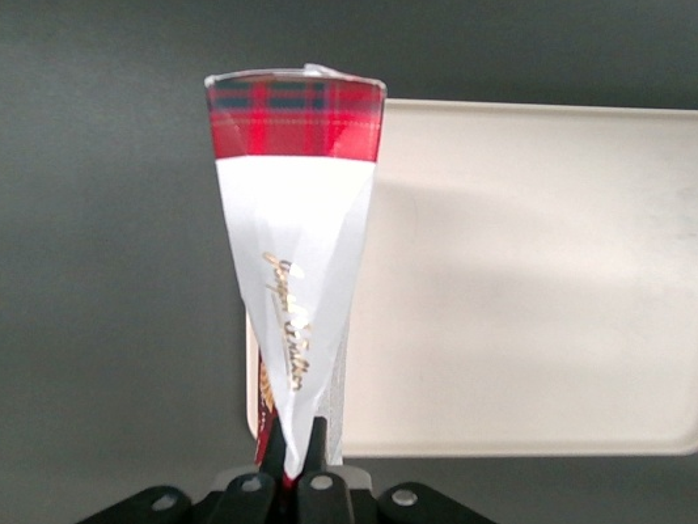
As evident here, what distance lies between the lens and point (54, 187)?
1.160ft

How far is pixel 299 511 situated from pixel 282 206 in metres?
0.069

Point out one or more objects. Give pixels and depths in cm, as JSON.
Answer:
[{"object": "red cookie box", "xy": [296, 207], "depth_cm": 12.5}, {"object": "tray", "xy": [538, 286], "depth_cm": 38.6}]

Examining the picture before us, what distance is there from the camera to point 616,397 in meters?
0.406

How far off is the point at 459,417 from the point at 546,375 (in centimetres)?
7.6

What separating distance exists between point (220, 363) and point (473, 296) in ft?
0.650

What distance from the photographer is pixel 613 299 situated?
0.392 m

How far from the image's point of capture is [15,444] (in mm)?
381

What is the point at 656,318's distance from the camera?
398mm

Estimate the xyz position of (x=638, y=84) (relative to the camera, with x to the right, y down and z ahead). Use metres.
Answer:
(0.205, -0.126, 0.369)

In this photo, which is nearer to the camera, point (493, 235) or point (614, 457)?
point (493, 235)

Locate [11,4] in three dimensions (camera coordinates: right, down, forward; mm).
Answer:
(-224, -170, 333)

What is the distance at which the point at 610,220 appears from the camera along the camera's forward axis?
38.2cm

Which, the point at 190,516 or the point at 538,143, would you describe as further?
the point at 538,143

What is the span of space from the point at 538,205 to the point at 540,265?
0.045m

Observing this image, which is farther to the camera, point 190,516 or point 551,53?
point 551,53

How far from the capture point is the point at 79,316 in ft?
1.211

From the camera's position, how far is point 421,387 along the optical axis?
0.393 m
